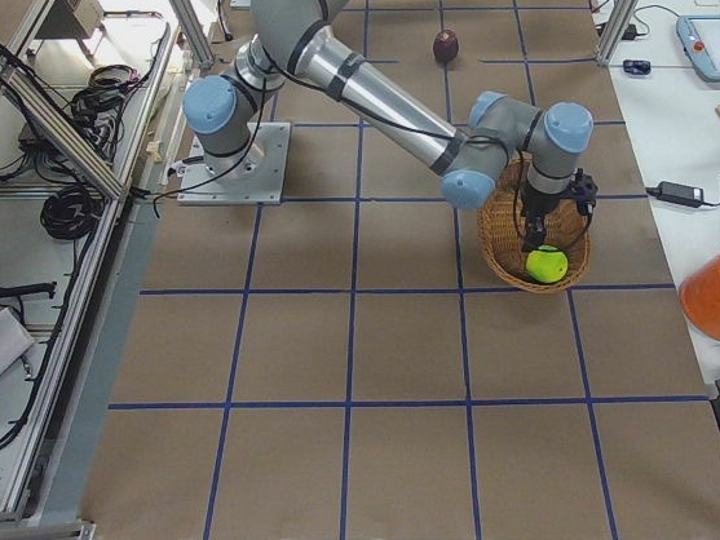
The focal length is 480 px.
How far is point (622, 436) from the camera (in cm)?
91.1
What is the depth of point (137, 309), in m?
1.041
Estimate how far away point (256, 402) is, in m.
0.951
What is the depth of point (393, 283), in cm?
107.3
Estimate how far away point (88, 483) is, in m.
0.880
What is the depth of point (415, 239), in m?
1.128
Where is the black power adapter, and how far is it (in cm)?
(671, 193), 125.3 cm
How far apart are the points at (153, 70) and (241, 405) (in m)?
1.974
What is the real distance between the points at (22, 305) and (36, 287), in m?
0.075
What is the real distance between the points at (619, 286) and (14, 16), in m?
1.916
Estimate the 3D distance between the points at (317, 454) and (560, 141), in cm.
71.6
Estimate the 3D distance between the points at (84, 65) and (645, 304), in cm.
265.5
